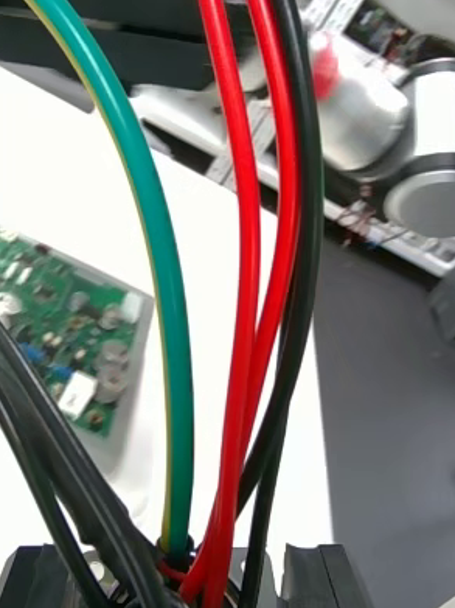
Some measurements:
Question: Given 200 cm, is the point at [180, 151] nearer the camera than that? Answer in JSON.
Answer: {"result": false}

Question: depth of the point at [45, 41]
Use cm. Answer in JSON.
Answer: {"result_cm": 24.0}

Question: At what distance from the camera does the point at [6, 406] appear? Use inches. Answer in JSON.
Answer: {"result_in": 3.3}

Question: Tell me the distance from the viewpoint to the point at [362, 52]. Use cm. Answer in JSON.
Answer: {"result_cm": 238.9}

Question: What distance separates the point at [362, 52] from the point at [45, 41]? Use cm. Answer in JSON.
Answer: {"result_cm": 240.0}

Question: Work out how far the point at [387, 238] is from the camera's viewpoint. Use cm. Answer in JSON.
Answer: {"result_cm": 291.1}

